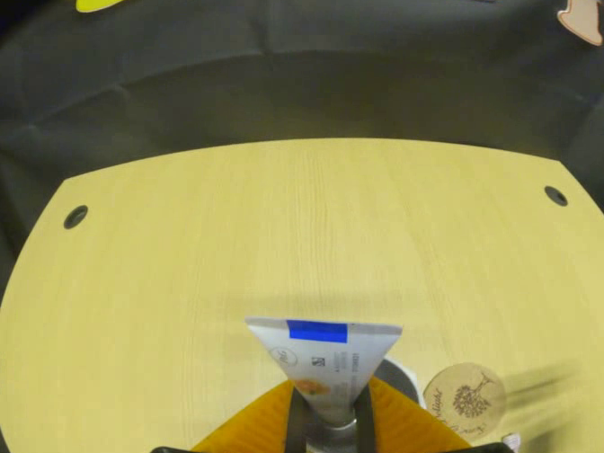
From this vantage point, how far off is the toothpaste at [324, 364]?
The camera is 8.6 centimetres from the toothpaste at [324, 364].
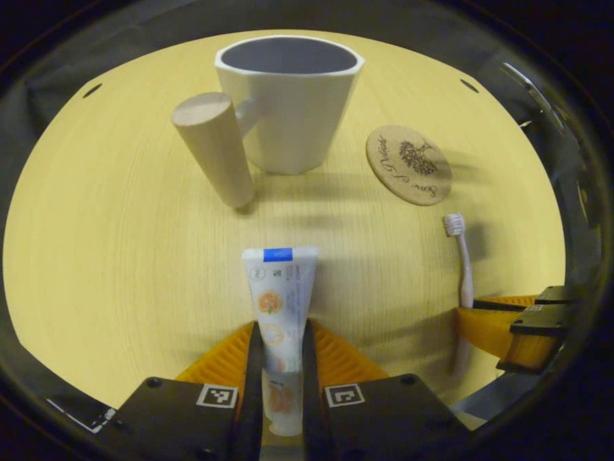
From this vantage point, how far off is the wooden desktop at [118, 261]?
The camera is 15.1 centimetres from the wooden desktop at [118, 261].
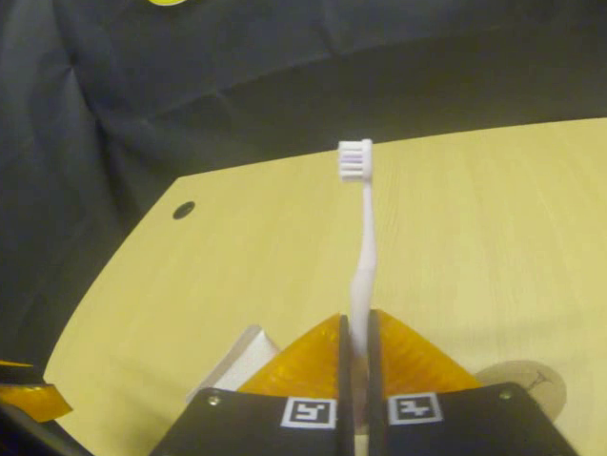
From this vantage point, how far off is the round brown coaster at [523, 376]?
The camera is 16.7 centimetres from the round brown coaster at [523, 376].
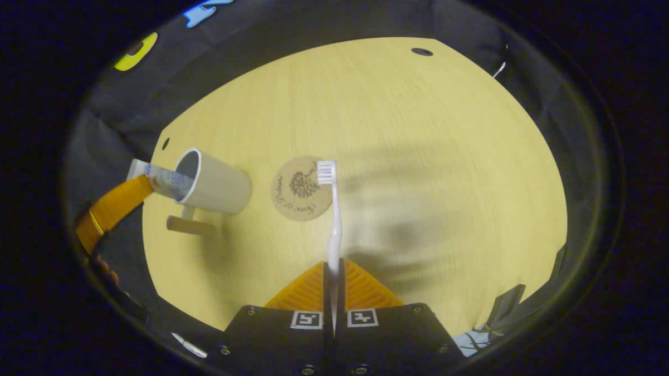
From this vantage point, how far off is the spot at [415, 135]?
The camera is 22.9 centimetres from the spot at [415, 135].
